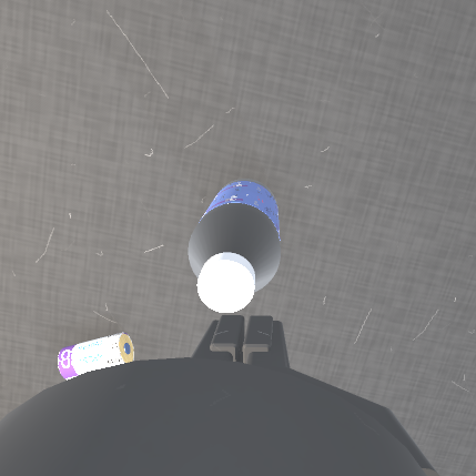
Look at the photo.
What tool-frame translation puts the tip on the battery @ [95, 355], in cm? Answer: Left 17.3 cm; down 16.2 cm; forward 26.8 cm.
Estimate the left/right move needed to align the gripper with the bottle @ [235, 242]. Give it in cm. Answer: Left 2.1 cm.
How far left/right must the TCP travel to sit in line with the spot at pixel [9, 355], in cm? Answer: Left 27.5 cm.
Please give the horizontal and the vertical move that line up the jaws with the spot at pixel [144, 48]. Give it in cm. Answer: Left 11.0 cm; up 10.6 cm.
